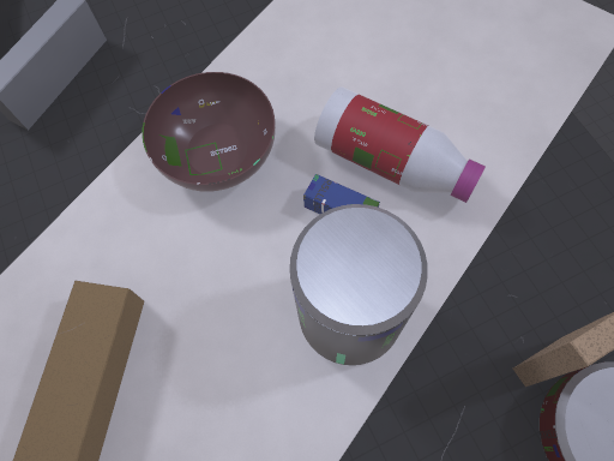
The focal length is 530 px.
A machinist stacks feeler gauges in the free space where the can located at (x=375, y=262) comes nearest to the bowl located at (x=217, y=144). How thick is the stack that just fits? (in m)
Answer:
0.09 m.
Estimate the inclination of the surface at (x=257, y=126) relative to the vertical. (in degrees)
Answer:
52°.
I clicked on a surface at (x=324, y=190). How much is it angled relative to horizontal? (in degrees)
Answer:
0°.
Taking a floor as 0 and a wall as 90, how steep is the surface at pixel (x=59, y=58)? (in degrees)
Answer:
90°.
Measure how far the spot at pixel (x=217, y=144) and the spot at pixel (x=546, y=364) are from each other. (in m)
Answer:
0.29 m.
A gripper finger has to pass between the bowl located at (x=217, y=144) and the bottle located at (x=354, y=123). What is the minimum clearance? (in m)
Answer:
0.03 m.
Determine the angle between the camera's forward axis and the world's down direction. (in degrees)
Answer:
23°.
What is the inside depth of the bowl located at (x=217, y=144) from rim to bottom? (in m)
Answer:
0.03 m.
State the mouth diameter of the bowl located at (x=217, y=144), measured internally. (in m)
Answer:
0.10 m.
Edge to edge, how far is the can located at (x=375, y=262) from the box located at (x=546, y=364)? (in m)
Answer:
0.08 m.
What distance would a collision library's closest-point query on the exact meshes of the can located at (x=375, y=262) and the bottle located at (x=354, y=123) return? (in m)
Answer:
0.06 m.
